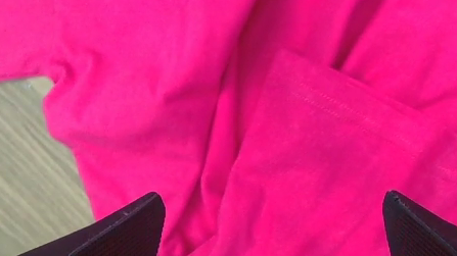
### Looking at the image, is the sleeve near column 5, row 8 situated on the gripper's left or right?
Left

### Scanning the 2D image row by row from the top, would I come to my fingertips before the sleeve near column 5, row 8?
No

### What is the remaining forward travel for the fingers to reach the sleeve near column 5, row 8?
18.3 cm

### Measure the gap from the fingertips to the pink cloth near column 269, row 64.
13.0 cm

